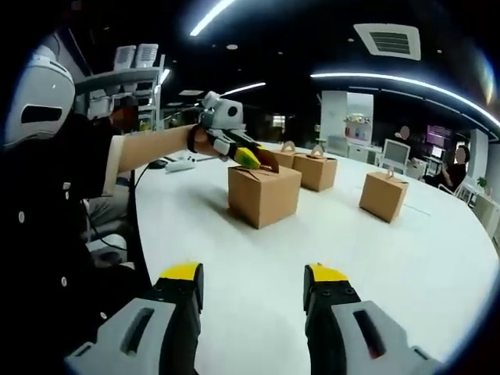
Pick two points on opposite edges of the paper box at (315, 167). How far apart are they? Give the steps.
Actual size ≈ 10.5 cm
Edges: (310, 153), (324, 189)
Apparent size = √((324 − 310)² + (189 − 153)²) = 39 px
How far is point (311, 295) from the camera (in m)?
0.078
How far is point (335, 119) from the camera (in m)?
4.601
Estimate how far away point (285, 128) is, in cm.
523.9
